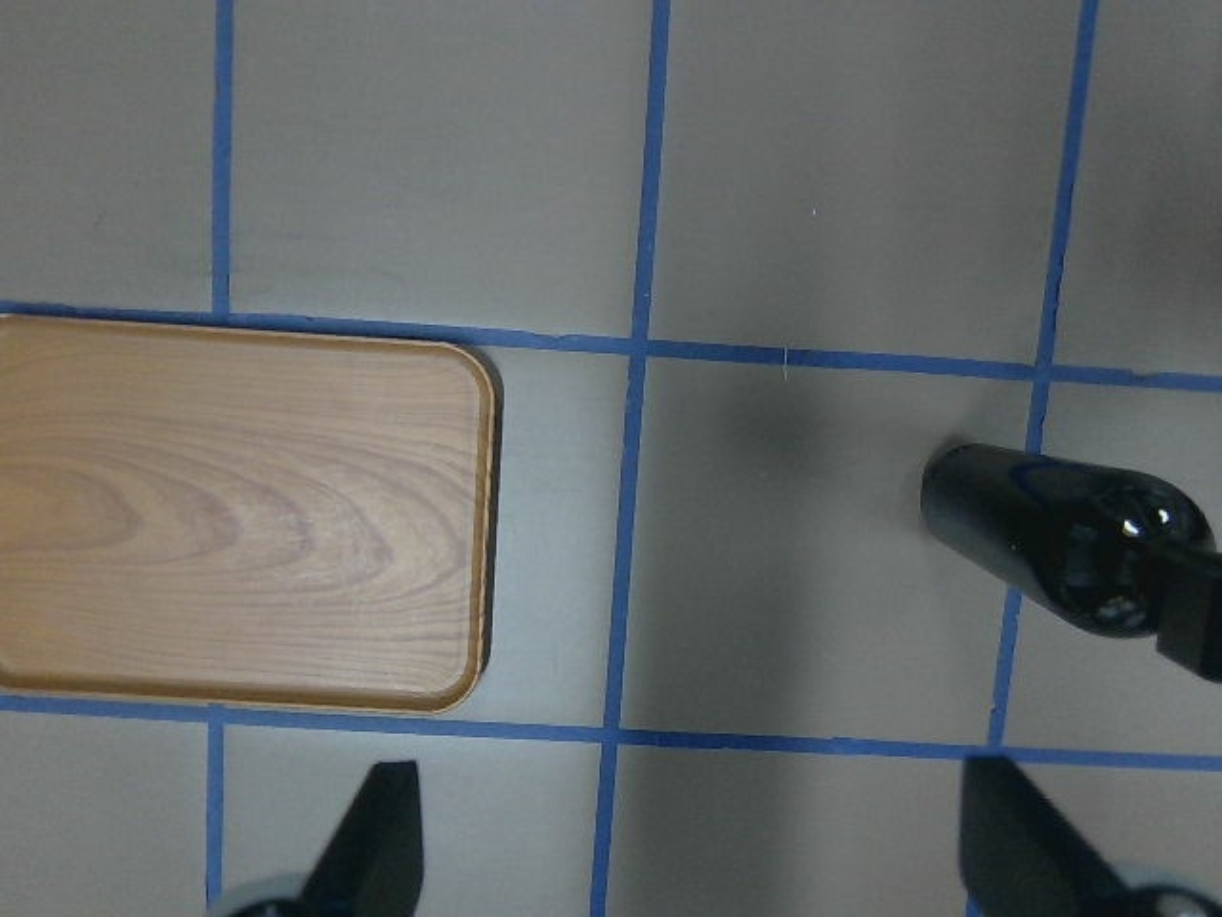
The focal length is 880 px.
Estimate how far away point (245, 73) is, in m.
0.494
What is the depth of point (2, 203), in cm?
49.9
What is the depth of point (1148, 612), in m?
0.349
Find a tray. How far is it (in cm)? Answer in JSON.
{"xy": [249, 514], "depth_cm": 52.3}
